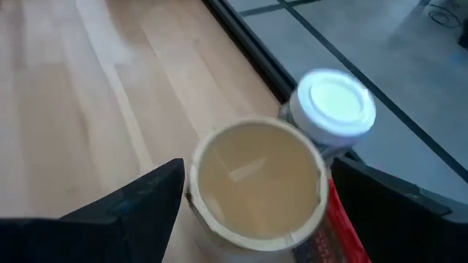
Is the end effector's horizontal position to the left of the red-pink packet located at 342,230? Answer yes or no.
Yes
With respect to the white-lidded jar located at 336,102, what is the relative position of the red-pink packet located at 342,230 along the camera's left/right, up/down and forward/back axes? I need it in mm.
Right: 1 millimeter, then down: 68 millimeters, then back: 5 millimeters
